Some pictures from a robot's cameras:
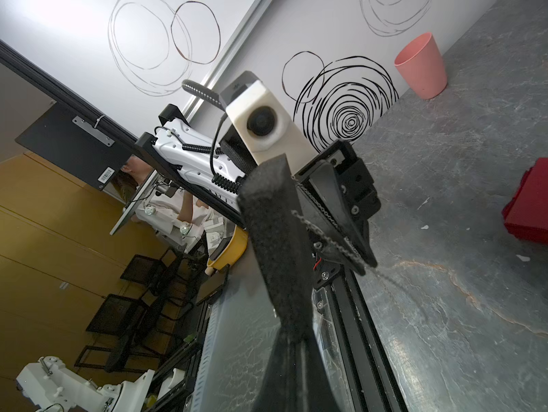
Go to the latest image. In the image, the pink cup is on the right.
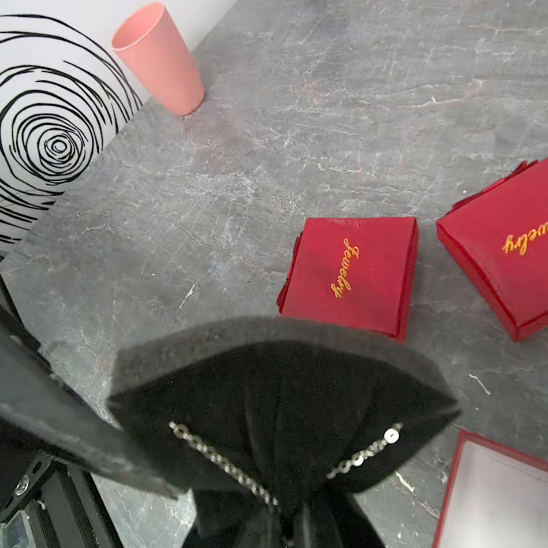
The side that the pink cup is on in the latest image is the left.
